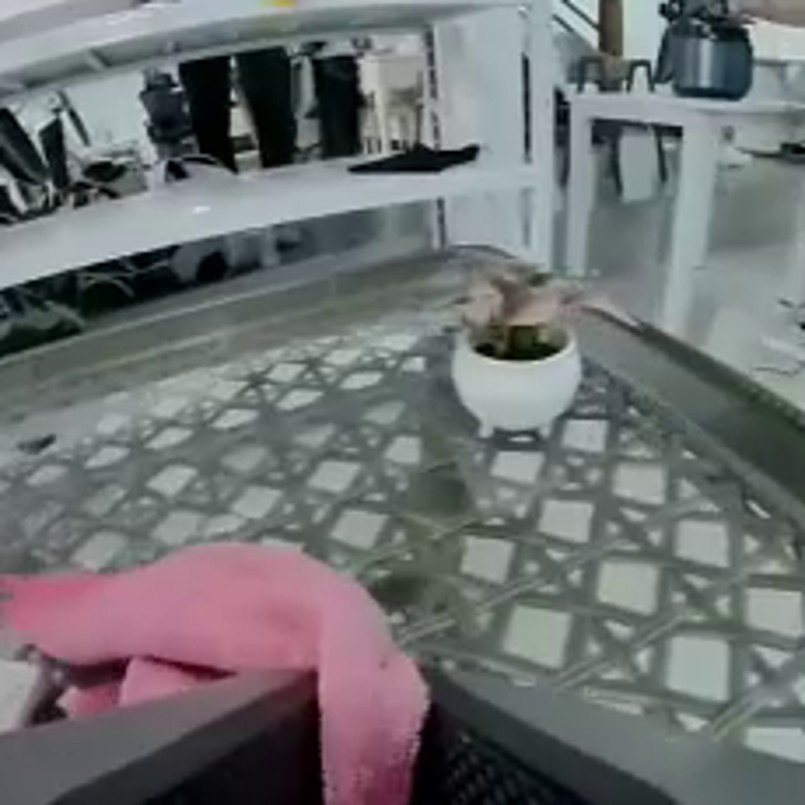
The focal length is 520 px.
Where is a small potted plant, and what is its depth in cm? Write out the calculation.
Pixel: (512, 369)
Edge pixels: (516, 264), (516, 428)
Apparent size = 428 − 264 = 164 px
Real size ≈ 7.6 cm
Depth = focal length × real size ÷ apparent size = 520 × 7.6 ÷ 164 = 24.1 cm
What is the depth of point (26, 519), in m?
0.263
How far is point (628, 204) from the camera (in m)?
2.316
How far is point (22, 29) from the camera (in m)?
4.356
